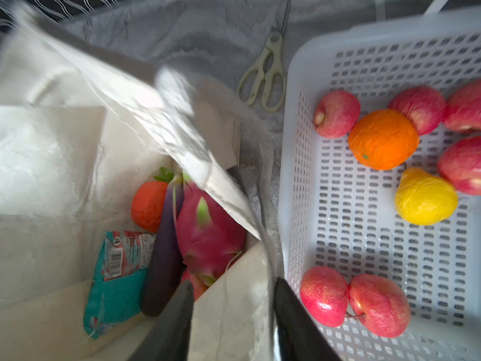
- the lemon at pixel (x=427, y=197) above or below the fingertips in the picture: above
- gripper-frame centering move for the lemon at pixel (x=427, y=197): 21.5 centimeters to the right, then 3.2 centimeters down
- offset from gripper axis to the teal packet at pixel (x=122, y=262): 15.2 centimeters to the left, then 13.8 centimeters down
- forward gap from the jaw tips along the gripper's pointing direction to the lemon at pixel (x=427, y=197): 12.4 centimeters
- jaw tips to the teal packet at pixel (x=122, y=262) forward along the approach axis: 13.9 centimeters
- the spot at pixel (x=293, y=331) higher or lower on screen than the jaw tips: lower
